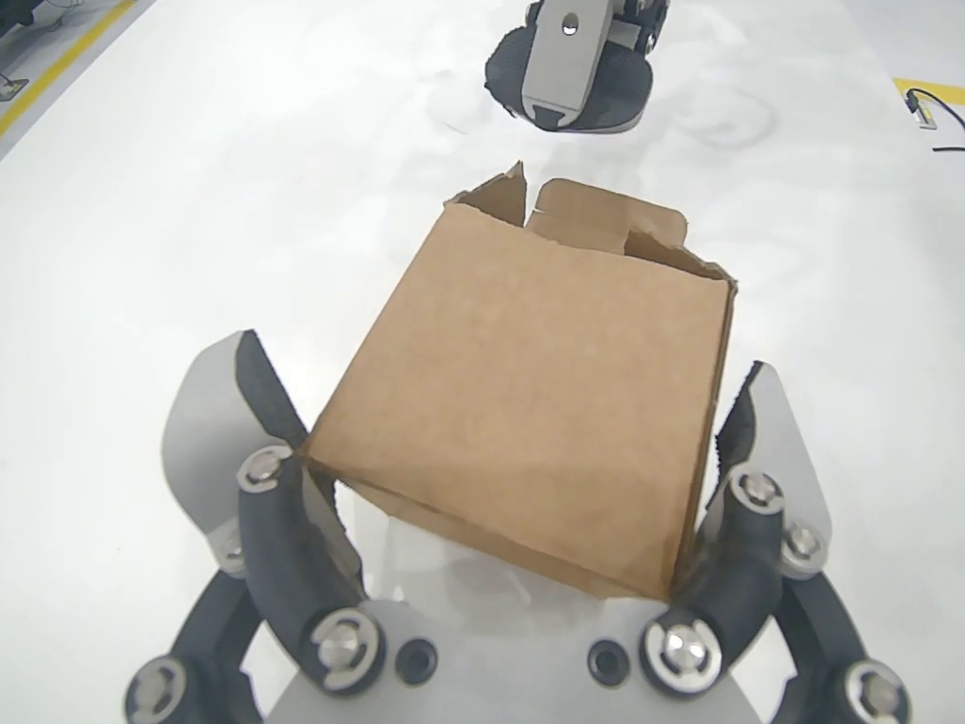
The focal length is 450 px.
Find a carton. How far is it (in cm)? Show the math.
Position in the image: (527, 388)
Opposite edges: (385, 306), (711, 433)
Apparent size = √((711 - 385)² + (433 - 306)²) = 350 px
True size ≈ 8.0 cm
Distance = focal length × true size / apparent size = 450 × 8.0 / 350 = 10.3 cm
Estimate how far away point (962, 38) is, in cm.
144.0
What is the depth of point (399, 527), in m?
0.160
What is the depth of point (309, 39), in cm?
32.2
